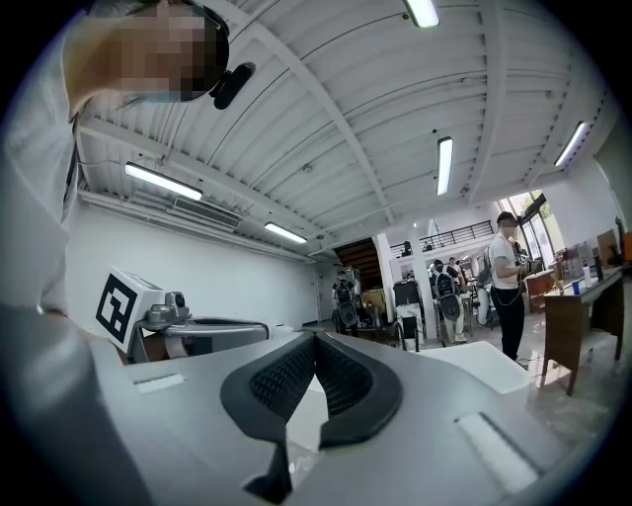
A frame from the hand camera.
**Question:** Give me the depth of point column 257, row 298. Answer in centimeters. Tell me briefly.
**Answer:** Relative to the camera, point column 257, row 298 sits at a depth of 341.9 cm.

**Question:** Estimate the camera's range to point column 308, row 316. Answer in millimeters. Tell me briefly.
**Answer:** The estimated depth of point column 308, row 316 from the camera is 4647 mm.

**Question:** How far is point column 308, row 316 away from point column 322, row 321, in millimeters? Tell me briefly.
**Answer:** Point column 308, row 316 and point column 322, row 321 sit about 571 mm from each other.

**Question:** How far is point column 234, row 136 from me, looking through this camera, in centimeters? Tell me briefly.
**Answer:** From the lens, point column 234, row 136 is about 129.6 cm away.

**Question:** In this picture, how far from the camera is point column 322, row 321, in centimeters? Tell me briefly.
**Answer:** The camera sees point column 322, row 321 at a depth of 485.4 cm.

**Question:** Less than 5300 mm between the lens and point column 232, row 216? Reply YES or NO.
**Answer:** YES

